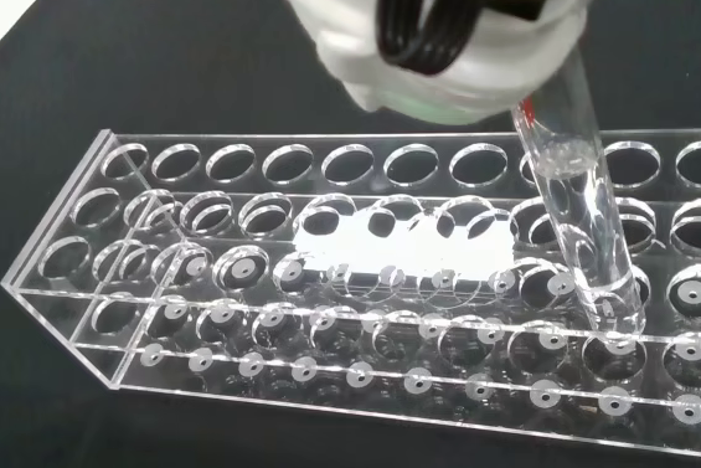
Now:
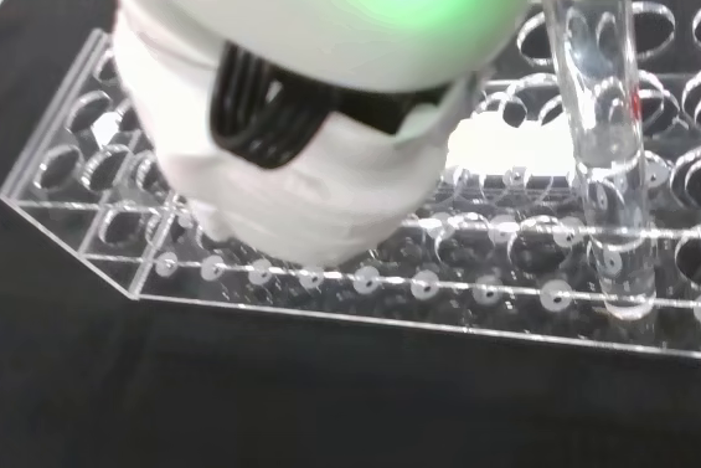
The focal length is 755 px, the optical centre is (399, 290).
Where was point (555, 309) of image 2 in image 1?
[544, 406]
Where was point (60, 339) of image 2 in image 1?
[34, 428]
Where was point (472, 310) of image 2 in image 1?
[463, 406]
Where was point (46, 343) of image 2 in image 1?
[19, 432]
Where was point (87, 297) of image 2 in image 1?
[64, 386]
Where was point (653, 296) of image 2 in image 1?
[635, 395]
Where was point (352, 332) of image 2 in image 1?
[340, 424]
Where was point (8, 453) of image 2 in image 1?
out of view
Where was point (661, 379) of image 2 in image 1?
out of view
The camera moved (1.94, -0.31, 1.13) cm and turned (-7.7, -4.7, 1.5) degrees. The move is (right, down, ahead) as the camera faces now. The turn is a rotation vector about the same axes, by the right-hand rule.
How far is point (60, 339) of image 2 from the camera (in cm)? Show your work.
Same point in image 1: (34, 428)
Lens distortion: small
Corrected for the turn = (34, 428) rotated by (7.7, 4.7, -1.5) degrees = (115, 330)
Parallax in x = 115 - 60 = 55 px
Pixels from centre = 115 - 399 = -284 px
Depth = (focal length * move right - pixels from centre * move ahead) / parallax = (755 * 1.94 - (-284) * 1.13) / 55 = (1464.7 - (-320.92)) / 55 = 1785.62 / 55 = 32.5 cm
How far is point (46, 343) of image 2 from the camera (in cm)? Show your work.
Same point in image 1: (19, 432)
Lens distortion: small
Corrected for the turn = (19, 432) rotated by (7.7, 4.7, -1.5) degrees = (101, 334)
Parallax in x = 101 - 46 = 55 px
Pixels from centre = 101 - 399 = -298 px
Depth = (focal length * move right - pixels from centre * move ahead) / parallax = (755 * 1.94 - (-298) * 1.13) / 55 = (1464.7 - (-336.74)) / 55 = 1801.44 / 55 = 32.8 cm
